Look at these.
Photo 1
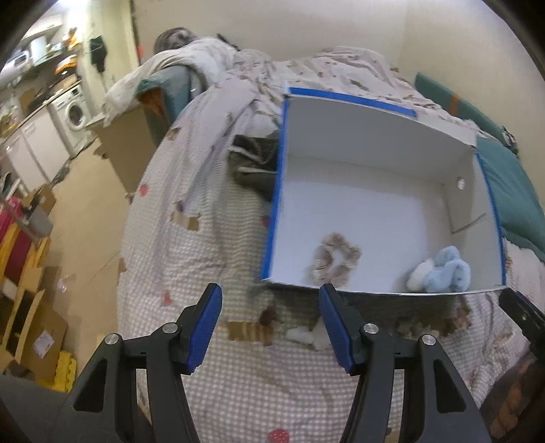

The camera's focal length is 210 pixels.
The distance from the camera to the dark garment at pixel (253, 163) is 37.7 cm.
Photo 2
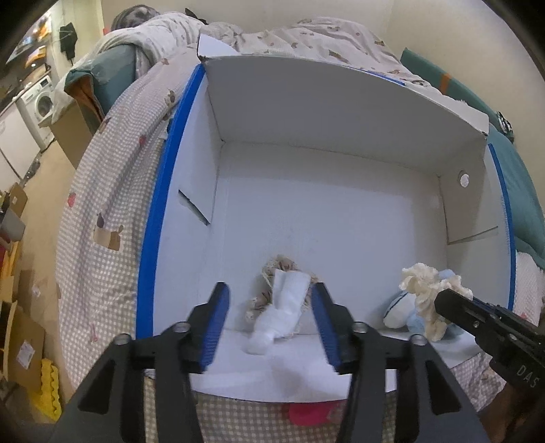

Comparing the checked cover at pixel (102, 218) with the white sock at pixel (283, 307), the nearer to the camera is the white sock.
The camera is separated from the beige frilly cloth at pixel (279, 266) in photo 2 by 20.4 cm.
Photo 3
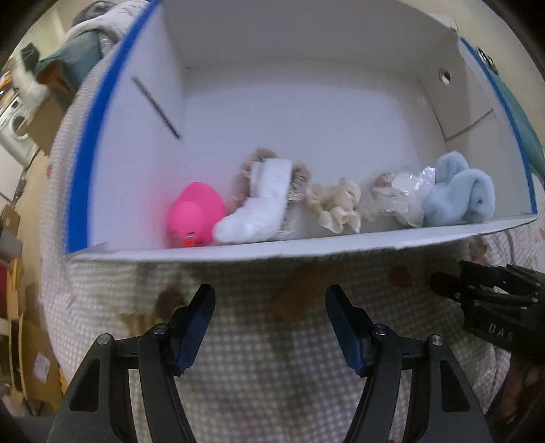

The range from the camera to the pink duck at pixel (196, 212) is 14.0 cm.
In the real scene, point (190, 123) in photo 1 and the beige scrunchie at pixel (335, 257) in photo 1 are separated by 40.0 cm, point to point.
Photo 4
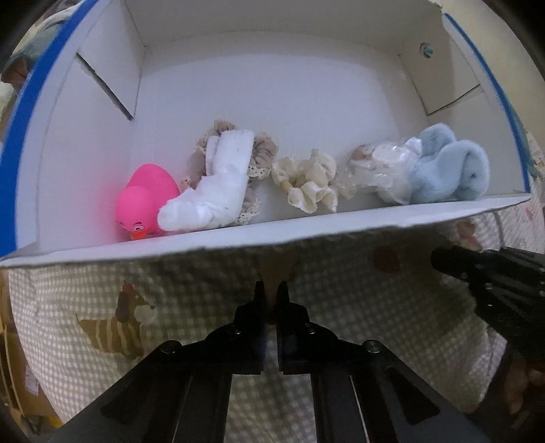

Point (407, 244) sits 15.4 cm from the camera.
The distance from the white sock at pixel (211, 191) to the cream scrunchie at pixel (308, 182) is 5.9 cm.
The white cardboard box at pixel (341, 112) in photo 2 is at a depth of 17.8 cm.
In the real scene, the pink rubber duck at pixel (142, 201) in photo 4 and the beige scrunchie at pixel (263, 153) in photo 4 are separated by 8.4 cm, point to point.
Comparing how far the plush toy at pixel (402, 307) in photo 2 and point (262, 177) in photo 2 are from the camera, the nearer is the plush toy at pixel (402, 307) in photo 2.
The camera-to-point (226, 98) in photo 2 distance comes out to 16.9 cm.
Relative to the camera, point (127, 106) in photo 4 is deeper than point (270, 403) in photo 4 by 2.5 cm.
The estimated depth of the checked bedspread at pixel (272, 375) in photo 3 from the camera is 12.3 cm.
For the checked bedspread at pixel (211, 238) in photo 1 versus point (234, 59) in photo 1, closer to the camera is the checked bedspread at pixel (211, 238) in photo 1.
